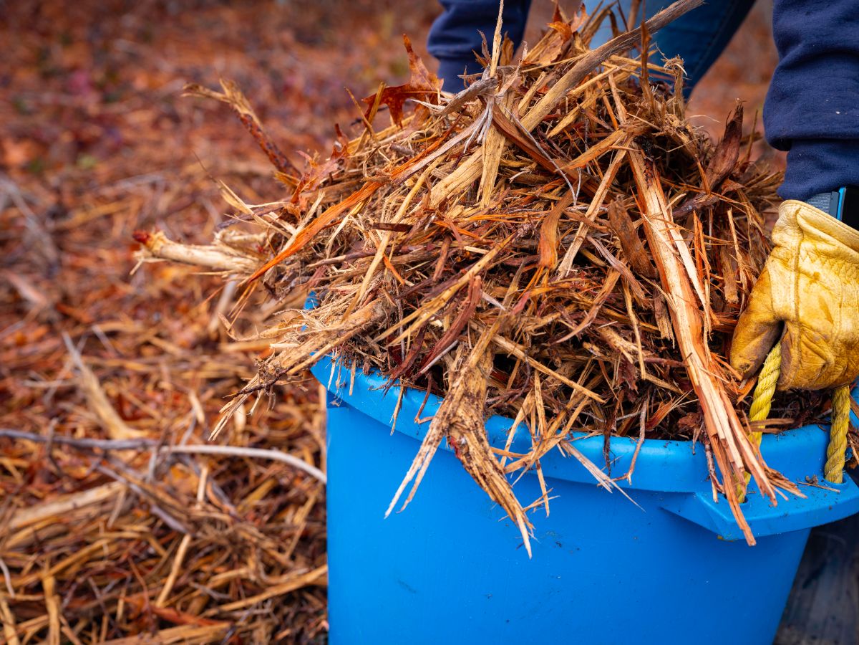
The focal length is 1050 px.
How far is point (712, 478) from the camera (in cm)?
77.7
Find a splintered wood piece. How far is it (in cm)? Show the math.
Position in the image: (694, 343)
Opposite edges: (632, 150), (752, 542)
Size in the image = sqrt((752 - 632)^2 + (542 - 150)^2) = 410 px
Actual size: about 31.7 cm
Depth = focal length * actual size / size in the image = 1050 * 31.7 / 410 = 81.2 cm
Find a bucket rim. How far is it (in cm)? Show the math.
Position in the image: (620, 448)
Opposite edges: (315, 375), (817, 474)
Size in the image = sqrt((817 - 315)^2 + (474 - 375)^2) = 512 px
Actual size: about 38.9 cm
Depth = focal length * actual size / size in the image = 1050 * 38.9 / 512 = 79.8 cm
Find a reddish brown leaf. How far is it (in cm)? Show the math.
Position in the image: (409, 89)
Opposite edges: (369, 117), (426, 68)
Size in the image = sqrt((426 - 369)^2 + (117 - 68)^2) = 75 px
Actual size: about 6.9 cm
Depth = focal length * actual size / size in the image = 1050 * 6.9 / 75 = 96.6 cm
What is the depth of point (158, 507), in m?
1.301
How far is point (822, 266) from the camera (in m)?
0.809
